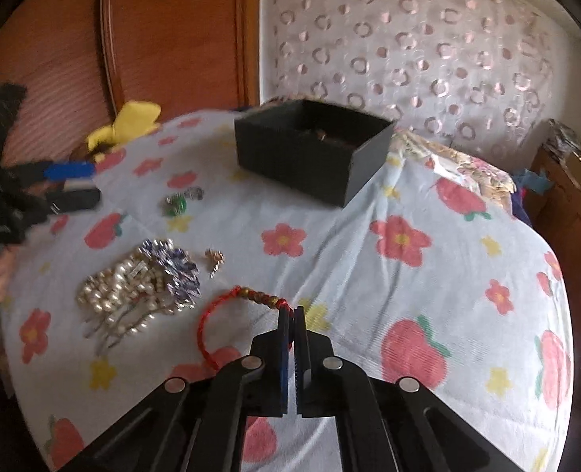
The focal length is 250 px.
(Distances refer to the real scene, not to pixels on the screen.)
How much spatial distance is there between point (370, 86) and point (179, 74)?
4.804 feet

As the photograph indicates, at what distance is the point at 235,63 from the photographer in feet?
3.31

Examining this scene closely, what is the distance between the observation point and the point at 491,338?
0.12 m

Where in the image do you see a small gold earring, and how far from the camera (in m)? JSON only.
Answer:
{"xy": [215, 258], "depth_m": 0.162}

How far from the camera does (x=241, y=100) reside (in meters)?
1.19

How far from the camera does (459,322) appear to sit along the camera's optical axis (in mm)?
135

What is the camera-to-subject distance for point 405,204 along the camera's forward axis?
0.22m

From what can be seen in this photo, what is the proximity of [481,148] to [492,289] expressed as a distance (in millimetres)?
1996

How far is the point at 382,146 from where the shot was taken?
23.0 cm

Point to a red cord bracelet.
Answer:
(213, 324)

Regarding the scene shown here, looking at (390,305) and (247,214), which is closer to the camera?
(390,305)

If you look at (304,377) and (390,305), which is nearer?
(304,377)

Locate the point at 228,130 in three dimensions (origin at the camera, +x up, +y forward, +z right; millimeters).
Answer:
(163, 342, -93)

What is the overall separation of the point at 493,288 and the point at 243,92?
1382mm

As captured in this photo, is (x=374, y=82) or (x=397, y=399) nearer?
(x=397, y=399)

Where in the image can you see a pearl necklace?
(121, 284)

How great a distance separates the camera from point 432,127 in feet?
5.13

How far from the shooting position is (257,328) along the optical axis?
134 mm

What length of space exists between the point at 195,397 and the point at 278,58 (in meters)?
2.36

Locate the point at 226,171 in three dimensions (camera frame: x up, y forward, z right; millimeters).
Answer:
(70, 254, -69)
